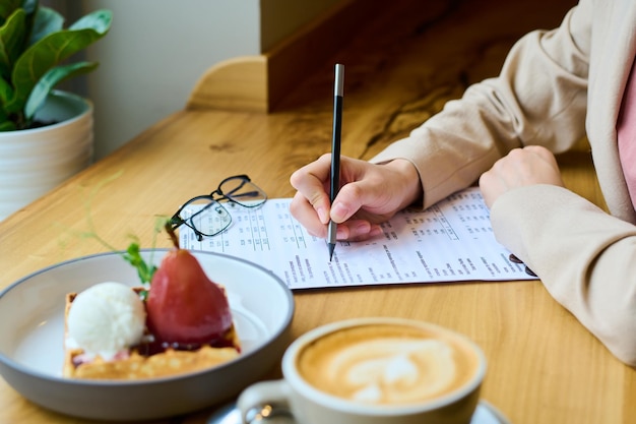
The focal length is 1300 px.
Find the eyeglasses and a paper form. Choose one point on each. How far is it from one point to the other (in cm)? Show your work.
Eyeglasses: at (213, 210), depth ≈ 115.4 cm
Paper form: at (371, 260), depth ≈ 104.7 cm
Difference across the image ≈ 14.1 cm
Depth difference = 115.4 - 104.7 = 10.7 cm
Straight-line distance = sqrt(difference across the image^2 + depth difference^2) = sqrt(14.1^2 + 10.7^2) = 17.7 cm
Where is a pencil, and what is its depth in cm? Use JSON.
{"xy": [335, 150], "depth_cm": 105.1}
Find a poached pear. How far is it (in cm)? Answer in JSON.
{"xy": [186, 303], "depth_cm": 82.6}
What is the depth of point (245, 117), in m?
1.54
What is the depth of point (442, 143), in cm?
123.9
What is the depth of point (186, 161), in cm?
133.7
